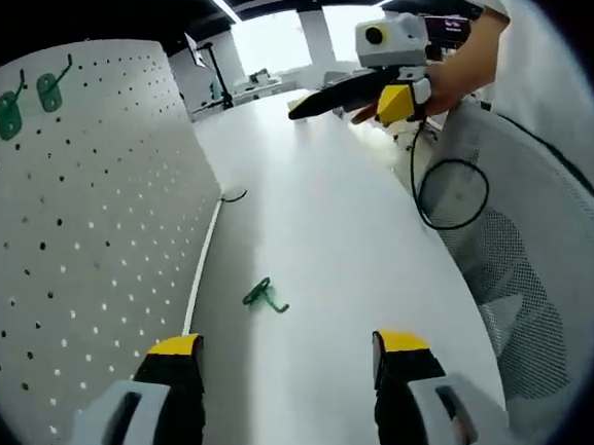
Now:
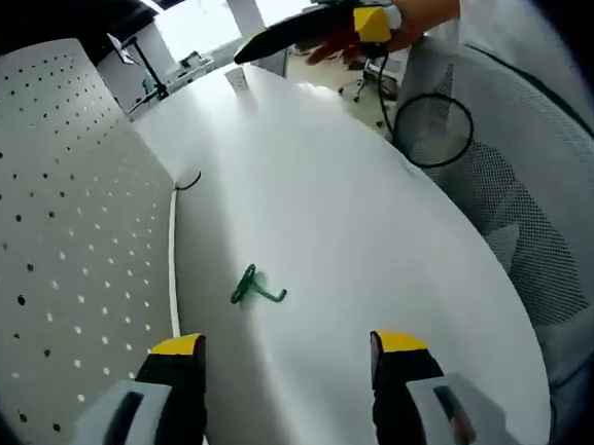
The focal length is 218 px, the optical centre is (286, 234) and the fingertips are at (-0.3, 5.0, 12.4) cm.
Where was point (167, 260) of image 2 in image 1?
[196, 264]
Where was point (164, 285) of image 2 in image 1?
[187, 287]
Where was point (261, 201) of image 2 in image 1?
[291, 228]
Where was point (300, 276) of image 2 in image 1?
[304, 297]
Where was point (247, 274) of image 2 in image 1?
[261, 284]
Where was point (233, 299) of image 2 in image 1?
[244, 301]
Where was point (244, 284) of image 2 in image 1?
[256, 291]
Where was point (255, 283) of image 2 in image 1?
[266, 293]
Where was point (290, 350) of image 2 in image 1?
[286, 360]
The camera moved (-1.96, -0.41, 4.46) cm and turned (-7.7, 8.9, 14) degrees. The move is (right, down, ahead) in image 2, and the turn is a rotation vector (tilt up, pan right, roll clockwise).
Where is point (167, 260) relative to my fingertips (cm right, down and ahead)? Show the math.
Same point in image 1: (196, 264)
Lens distortion: too large to triangulate
Depth by eye ≈ 26.0 cm
Right of the camera ≈ -15.9 cm
Down from the camera ≈ 3.5 cm
Offset = (right, down, depth) - fingertips = (-15.9, 3.5, 26.0) - (-0.3, 5.0, 12.4) = (-15.6, -1.5, 13.6) cm
Between the fingers? no
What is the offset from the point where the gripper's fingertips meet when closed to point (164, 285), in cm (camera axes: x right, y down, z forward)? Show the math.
Same point in image 1: (187, 287)
Lens distortion: too large to triangulate
Depth by eye ≈ 22.9 cm
Right of the camera ≈ -14.7 cm
Down from the camera ≈ 6.1 cm
Offset = (right, down, depth) - fingertips = (-14.7, 6.1, 22.9) - (-0.3, 5.0, 12.4) = (-14.4, 1.1, 10.5) cm
Between the fingers? no
